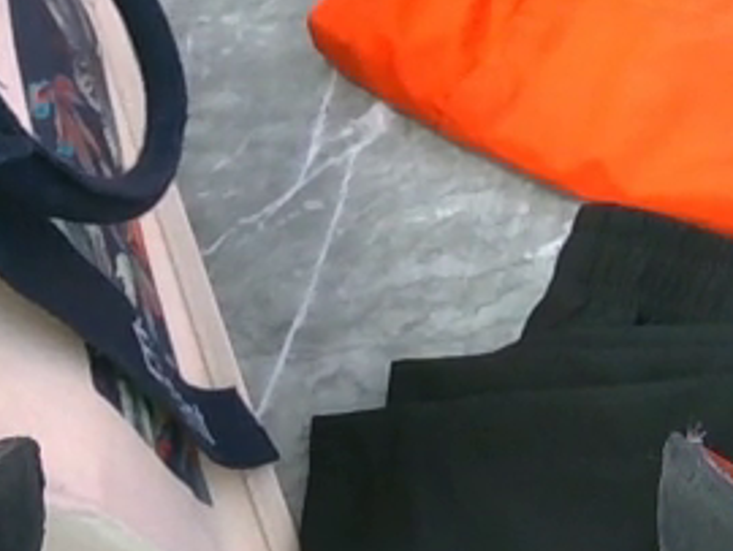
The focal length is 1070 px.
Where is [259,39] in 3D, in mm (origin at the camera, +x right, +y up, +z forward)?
(-52, 114, 527)

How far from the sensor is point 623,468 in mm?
372

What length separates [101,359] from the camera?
0.919 feet

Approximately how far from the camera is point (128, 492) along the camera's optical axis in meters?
0.261

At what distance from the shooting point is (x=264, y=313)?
1.506 feet

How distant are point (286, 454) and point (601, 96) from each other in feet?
0.662

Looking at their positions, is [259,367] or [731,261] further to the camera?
[259,367]

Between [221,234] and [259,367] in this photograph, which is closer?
[259,367]

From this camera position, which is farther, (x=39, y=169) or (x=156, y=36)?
(x=156, y=36)

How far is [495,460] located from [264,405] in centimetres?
10.6

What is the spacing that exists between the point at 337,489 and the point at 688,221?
17.7 cm

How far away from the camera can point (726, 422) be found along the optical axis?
0.372 metres

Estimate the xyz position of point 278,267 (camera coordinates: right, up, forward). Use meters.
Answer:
(-0.038, 0.003, 0.469)

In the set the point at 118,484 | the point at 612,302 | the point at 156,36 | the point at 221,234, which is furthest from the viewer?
the point at 221,234

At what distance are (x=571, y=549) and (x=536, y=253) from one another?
136mm

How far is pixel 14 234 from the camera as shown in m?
0.235

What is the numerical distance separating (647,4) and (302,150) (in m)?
0.167

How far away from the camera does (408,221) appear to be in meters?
0.470

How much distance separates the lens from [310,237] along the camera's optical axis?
473mm

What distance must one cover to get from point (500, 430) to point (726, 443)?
7.9 cm

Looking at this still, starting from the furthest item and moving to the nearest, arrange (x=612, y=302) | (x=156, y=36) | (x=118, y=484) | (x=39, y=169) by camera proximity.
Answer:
(x=612, y=302) > (x=156, y=36) > (x=118, y=484) > (x=39, y=169)

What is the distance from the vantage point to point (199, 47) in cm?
52.9

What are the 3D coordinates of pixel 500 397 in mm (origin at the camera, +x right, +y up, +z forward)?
(49, -45, 386)
